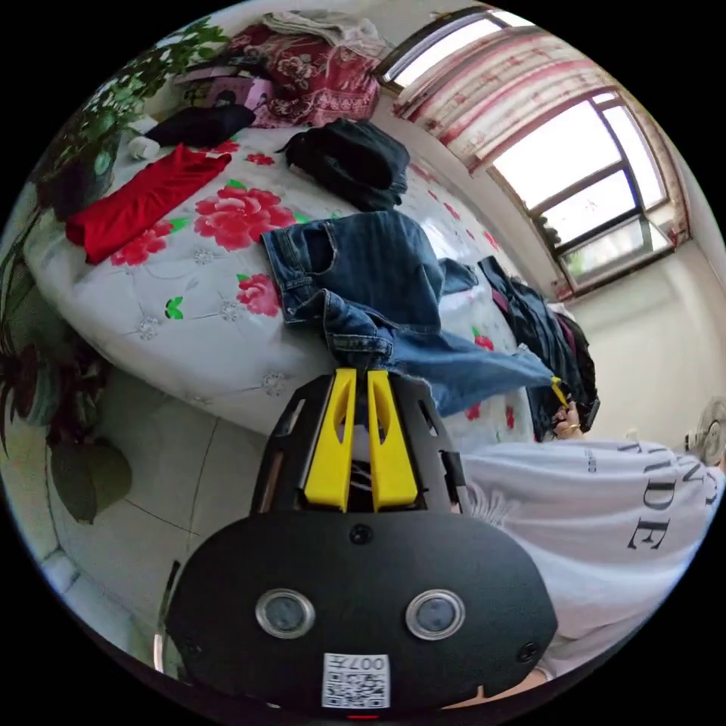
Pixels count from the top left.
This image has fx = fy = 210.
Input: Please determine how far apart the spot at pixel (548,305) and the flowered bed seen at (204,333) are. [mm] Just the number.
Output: 1318
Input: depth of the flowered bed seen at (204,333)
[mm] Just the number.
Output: 213
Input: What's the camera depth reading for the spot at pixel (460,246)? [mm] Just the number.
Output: 771
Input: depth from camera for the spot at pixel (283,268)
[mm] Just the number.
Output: 282
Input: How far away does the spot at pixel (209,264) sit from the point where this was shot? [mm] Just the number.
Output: 234
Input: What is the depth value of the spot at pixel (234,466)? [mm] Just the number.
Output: 755
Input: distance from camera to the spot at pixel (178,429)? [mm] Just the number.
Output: 675
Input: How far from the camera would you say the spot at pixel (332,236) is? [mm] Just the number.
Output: 286
